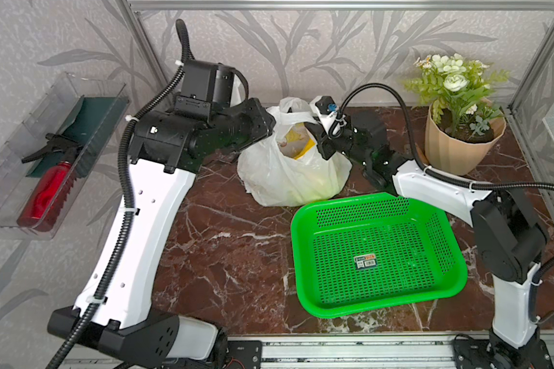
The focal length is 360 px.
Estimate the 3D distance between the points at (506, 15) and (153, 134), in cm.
99.0
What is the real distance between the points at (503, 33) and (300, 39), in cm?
60.7
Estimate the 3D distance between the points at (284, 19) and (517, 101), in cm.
83.4
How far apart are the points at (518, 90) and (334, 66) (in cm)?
63.1
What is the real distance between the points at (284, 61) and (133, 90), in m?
0.450
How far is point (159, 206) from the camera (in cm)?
40.7
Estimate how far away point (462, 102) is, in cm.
91.7
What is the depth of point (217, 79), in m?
0.485
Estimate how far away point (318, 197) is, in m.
0.943
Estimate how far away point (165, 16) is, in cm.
100.4
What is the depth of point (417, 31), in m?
1.059
